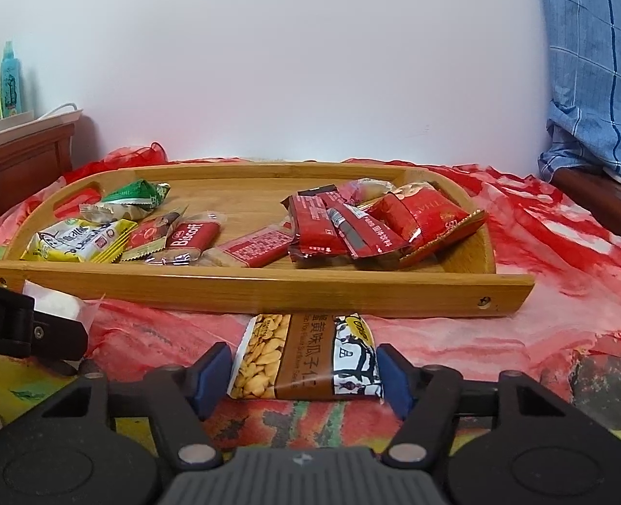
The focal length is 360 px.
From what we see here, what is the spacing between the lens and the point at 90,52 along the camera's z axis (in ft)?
1.836

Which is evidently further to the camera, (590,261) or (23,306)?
(590,261)

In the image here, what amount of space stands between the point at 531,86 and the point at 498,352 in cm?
65.5

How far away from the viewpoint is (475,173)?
1.890 ft

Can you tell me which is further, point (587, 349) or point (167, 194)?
point (167, 194)

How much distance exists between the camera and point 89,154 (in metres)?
0.658

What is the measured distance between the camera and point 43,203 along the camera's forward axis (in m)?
0.256

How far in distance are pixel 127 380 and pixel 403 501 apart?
0.148 meters

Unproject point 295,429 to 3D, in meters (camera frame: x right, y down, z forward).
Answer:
(-0.006, 0.071, 0.133)

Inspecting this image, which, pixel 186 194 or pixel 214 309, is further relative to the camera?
pixel 186 194

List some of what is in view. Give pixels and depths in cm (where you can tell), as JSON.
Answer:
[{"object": "peanut packet", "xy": [308, 364], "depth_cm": 13.6}, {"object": "plain white wall", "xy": [308, 61], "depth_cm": 58.3}, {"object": "blue checked fabric", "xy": [618, 66]}]

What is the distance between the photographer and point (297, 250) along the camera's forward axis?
0.711 ft

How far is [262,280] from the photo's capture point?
0.589ft

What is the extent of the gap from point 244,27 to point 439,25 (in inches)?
13.91

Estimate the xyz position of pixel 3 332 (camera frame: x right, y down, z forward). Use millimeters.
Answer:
(-87, 22, 73)

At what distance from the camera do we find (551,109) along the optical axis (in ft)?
1.772

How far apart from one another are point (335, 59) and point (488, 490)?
0.660 metres

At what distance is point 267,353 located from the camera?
145 millimetres
